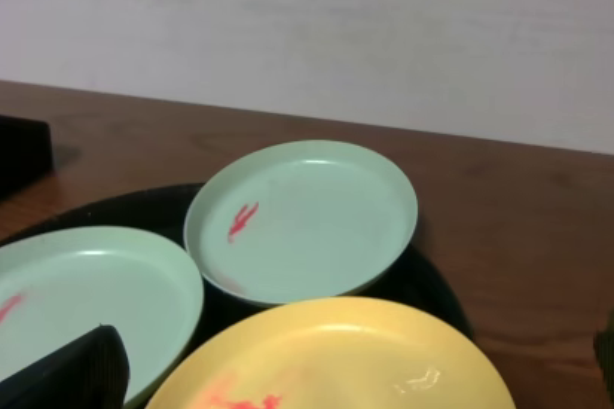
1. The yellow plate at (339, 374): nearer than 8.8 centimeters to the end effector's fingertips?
No.
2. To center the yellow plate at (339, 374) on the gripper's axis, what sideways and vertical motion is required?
0.6 centimeters to the left, 14.2 centimeters down.
